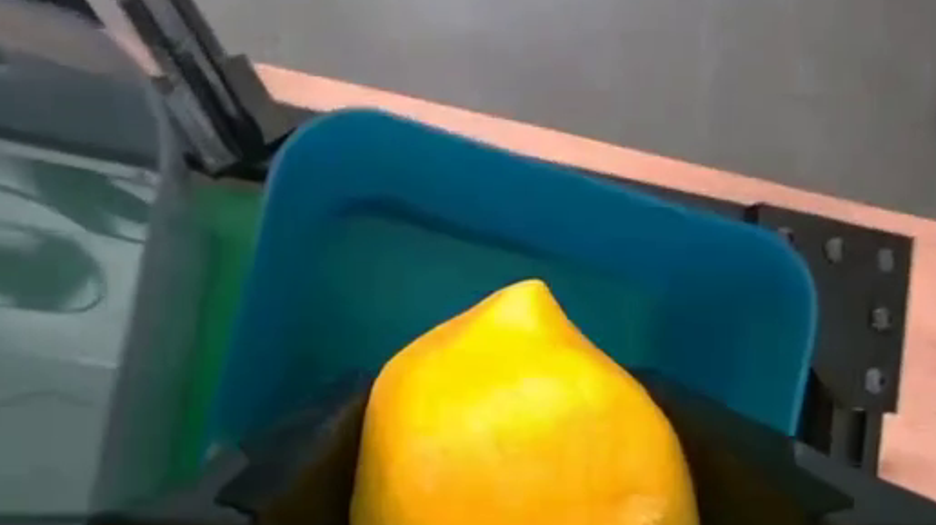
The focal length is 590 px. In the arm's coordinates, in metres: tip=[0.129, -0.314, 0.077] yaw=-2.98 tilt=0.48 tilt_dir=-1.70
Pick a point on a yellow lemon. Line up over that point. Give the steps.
Yellow lemon: at (527, 462)
Going straight down, the gripper lands at: (488, 399)
Error right in the image ≈ -0.004 m
Error up in the image ≈ -0.004 m
Image right, in the arm's axes = (cos(yaw), sin(yaw)) = (cos(-2.98), sin(-2.98)) = (-0.987, -0.161)
Image up, in the arm's axes = (-sin(yaw), cos(yaw)) = (0.161, -0.987)
Move = error right × image right + error up × image up = -0.004 × (-0.987, -0.161) + (-0.004) × (0.161, -0.987) = (0.003, 0.005) m
New position = tip + move = (0.129, -0.314) + (0.003, 0.005) = (0.132, -0.309) m
Length of the move = √(0.003² + 0.005²) = 0.006 m
Lined up before moving (within 0.02 m)? 0.006 < 0.02, so yes
